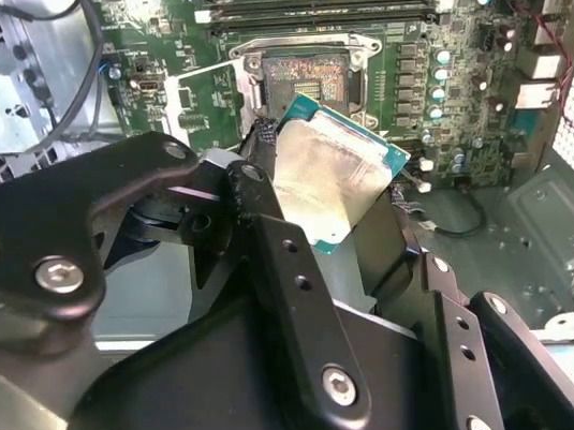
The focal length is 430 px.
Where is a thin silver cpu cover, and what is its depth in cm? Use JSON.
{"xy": [334, 165], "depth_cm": 14.4}
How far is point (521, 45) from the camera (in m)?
0.278
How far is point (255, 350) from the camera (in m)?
0.069
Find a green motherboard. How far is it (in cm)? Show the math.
Location: (406, 38)
Opposite edges: (106, 66), (514, 66)
Span in pixels = 514 - 106 = 408 px
True span ≈ 28.2 cm
Depth = focal length * true span / span in pixels = 430 * 28.2 / 408 = 29.7 cm
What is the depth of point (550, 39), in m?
0.263
